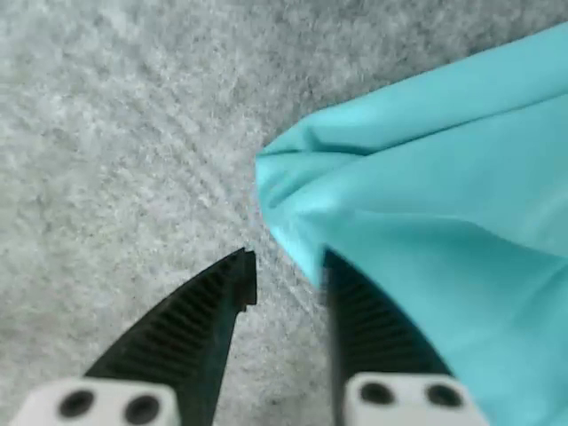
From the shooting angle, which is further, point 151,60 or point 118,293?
point 118,293

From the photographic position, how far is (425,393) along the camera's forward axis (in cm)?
7.6

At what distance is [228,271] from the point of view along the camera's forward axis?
12.2 cm

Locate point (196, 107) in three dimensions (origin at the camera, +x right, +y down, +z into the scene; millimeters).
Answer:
(-28, -35, 140)

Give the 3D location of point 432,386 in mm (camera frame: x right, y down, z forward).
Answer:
(30, 34, 78)

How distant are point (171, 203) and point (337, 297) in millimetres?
82

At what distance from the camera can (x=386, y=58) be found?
131 mm

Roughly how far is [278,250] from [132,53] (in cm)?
9.5

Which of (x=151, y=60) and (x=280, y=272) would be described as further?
(x=280, y=272)

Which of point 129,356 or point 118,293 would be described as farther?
point 118,293

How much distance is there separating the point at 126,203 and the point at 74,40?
2.41 inches

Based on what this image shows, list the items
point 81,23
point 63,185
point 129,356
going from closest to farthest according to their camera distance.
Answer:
1. point 129,356
2. point 81,23
3. point 63,185

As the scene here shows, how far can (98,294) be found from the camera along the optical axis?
0.630ft

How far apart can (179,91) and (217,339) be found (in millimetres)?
83

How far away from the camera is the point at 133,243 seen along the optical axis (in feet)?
0.567

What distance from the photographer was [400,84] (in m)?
0.133

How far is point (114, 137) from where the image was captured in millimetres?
146

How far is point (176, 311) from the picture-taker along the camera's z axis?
4.04 inches

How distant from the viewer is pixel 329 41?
0.418ft

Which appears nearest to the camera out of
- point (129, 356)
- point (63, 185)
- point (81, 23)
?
point (129, 356)

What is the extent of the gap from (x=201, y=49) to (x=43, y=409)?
105 millimetres

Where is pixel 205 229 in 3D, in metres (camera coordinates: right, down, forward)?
(-0.031, 0.009, 0.168)

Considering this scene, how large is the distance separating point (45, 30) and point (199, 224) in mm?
84
